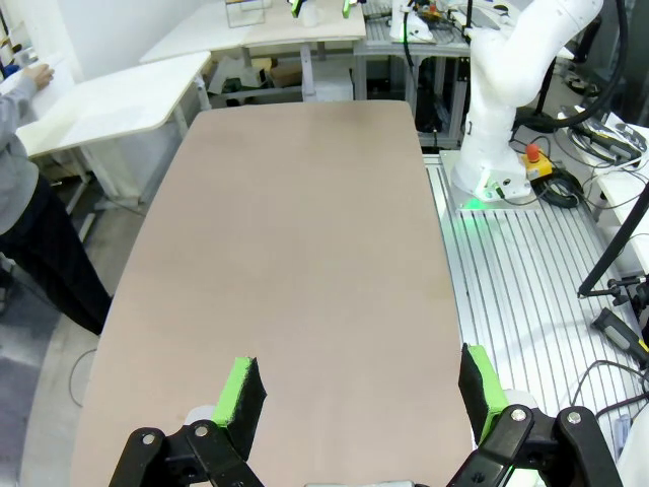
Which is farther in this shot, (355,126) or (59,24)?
(59,24)

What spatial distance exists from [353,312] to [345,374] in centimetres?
10.2

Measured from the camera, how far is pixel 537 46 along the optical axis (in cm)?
53.6

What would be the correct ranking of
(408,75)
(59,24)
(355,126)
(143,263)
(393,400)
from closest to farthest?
(393,400)
(143,263)
(355,126)
(59,24)
(408,75)

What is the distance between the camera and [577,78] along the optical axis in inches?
121.22

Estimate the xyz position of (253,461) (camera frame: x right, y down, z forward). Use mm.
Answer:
(-98, 280, 431)

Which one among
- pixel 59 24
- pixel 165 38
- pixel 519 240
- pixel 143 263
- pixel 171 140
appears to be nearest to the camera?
pixel 143 263

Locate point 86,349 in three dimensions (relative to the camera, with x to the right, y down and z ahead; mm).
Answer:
(-1182, 484, 1503)

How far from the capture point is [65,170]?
2.231 metres

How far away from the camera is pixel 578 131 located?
89.8 cm

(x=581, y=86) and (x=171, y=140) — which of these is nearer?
(x=171, y=140)

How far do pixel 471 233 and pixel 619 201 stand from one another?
426mm

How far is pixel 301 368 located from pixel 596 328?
2.059ft

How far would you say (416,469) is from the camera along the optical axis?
410 millimetres

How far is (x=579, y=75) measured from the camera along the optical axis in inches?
119.38

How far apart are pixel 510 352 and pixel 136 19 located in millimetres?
2637

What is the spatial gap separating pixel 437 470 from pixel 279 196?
0.571m

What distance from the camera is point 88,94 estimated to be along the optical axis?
4.258 feet

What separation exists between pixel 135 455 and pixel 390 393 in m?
0.450

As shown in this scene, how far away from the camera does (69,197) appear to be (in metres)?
2.212

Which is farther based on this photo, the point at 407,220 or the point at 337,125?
the point at 337,125

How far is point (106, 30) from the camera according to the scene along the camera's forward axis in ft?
5.167

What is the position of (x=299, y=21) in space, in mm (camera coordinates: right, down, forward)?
(-157, -1350, 1872)
